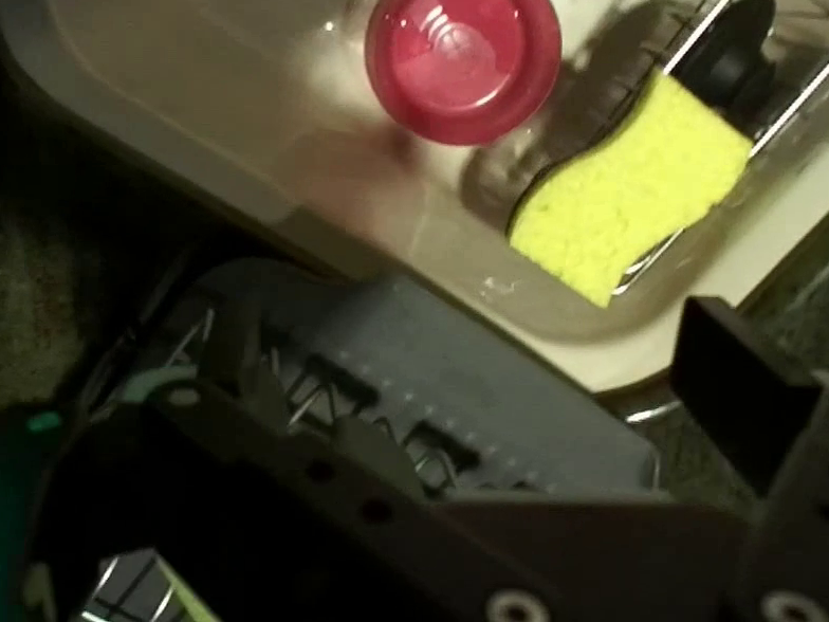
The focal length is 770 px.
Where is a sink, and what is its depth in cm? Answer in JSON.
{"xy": [132, 40], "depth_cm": 42.2}
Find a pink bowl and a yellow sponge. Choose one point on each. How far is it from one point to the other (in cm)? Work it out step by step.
Pink bowl: pixel (465, 51), depth: about 53.9 cm
Yellow sponge: pixel (629, 188), depth: about 40.8 cm
Gap across the image: about 12.2 cm
Depth gap = 53.9 - 40.8 = 13.1 cm
Distance = sqrt(gap across the image^2 + depth gap^2) = sqrt(12.2^2 + 13.1^2) = 17.9 cm
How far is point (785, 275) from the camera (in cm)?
38.9
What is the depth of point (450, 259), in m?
0.45
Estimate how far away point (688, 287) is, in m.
0.42
